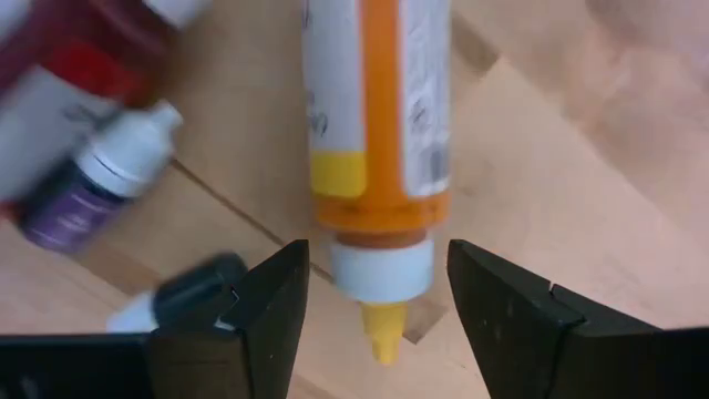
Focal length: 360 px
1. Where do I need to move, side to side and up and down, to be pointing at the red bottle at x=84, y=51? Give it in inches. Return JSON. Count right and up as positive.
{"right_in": -2.5, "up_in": 2.3}
